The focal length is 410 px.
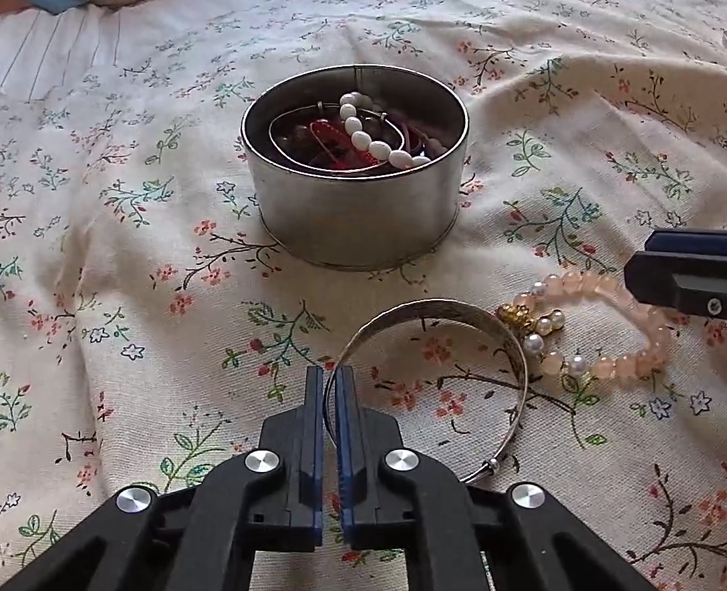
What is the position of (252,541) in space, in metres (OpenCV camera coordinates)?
(-0.020, 0.049, 0.068)

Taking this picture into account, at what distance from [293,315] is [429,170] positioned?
0.240 feet

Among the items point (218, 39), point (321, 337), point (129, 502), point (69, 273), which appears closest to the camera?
point (129, 502)

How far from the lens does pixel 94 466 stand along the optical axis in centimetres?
12.7

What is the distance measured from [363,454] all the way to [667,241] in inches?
5.02

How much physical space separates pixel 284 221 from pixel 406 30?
0.655ft

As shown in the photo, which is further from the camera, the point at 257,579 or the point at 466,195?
the point at 466,195

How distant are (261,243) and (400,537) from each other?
0.141 metres

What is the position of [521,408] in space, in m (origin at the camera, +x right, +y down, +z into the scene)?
(0.052, 0.037, 0.125)

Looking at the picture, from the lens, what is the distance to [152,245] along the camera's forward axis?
17.1 cm

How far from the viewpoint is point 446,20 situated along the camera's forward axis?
0.255 meters

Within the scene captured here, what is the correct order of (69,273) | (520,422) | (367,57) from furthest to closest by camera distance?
(367,57), (69,273), (520,422)

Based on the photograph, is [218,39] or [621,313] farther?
[218,39]

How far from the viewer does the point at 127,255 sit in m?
0.170

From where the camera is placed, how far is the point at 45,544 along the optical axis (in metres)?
0.093

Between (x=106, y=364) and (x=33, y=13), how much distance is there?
80.9cm

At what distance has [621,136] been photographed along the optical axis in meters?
0.186

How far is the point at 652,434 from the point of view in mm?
104

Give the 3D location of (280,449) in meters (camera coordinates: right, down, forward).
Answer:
(-0.018, 0.036, 0.089)

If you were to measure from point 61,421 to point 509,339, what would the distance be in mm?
189

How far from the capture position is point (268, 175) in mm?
148

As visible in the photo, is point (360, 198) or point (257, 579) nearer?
point (257, 579)

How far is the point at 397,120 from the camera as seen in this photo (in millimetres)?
191
